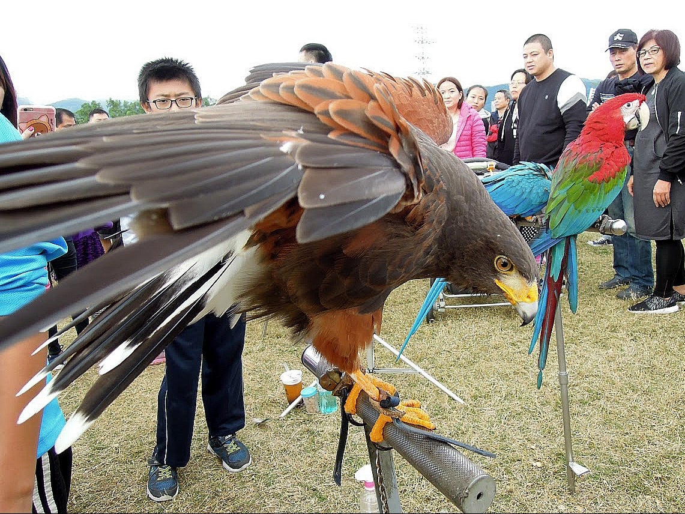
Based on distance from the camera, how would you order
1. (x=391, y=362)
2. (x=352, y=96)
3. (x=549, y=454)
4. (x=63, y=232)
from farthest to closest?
1. (x=391, y=362)
2. (x=549, y=454)
3. (x=352, y=96)
4. (x=63, y=232)

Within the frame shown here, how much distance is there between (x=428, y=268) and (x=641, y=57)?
4.19 metres

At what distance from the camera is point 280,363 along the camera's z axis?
3.99 meters

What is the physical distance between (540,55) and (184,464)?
4531mm

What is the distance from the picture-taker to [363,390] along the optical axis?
167cm

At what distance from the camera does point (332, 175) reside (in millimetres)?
872

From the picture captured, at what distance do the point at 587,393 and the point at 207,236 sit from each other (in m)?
3.38

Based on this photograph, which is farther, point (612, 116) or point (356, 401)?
point (612, 116)

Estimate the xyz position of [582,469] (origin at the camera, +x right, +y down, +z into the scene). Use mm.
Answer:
(1304, 1153, 2436)

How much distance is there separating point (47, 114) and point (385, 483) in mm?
2692

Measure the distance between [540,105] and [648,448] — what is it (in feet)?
10.1

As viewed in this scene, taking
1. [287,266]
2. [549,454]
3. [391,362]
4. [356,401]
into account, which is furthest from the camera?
[391,362]

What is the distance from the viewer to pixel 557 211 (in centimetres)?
221

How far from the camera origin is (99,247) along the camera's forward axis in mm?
4375

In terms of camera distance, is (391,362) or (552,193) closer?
(552,193)

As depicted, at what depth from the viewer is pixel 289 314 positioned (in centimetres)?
155

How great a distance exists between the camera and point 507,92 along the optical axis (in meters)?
8.55

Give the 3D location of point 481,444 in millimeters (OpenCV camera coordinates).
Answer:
(872, 1170, 2807)

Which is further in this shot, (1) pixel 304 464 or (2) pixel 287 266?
(1) pixel 304 464

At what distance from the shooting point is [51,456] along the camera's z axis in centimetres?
182

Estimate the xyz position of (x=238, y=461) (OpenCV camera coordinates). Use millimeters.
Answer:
(-633, 1245, 2732)

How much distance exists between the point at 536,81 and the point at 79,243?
4690 millimetres

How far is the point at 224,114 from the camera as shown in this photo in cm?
102
